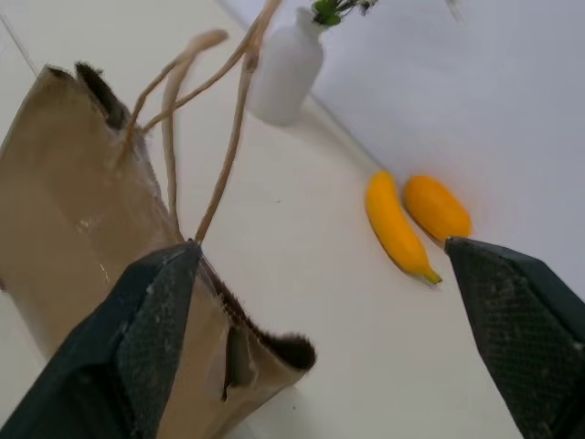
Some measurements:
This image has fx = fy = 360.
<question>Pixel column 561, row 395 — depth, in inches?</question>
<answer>around 2.4 in</answer>
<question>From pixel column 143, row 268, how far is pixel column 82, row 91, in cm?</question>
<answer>around 14.6 cm</answer>
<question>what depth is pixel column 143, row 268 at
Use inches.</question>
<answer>around 3.0 in</answer>
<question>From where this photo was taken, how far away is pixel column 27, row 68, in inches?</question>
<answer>around 14.3 in</answer>
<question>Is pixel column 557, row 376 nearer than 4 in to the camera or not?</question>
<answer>yes</answer>
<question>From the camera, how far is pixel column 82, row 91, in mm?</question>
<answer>around 178 mm</answer>
